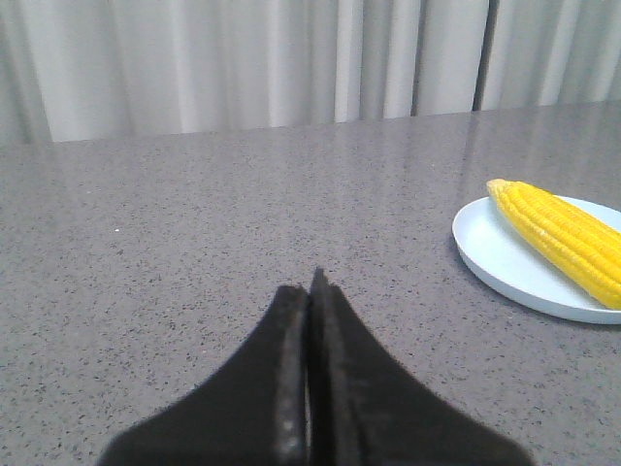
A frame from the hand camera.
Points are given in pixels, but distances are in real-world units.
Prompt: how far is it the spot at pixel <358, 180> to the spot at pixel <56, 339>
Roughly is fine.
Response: 357 mm

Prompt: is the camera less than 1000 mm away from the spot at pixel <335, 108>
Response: Yes

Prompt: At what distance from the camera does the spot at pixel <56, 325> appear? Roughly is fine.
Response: 350 mm

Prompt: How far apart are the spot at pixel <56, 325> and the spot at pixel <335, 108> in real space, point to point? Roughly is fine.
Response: 543 mm

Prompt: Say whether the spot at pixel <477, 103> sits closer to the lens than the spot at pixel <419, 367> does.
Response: No

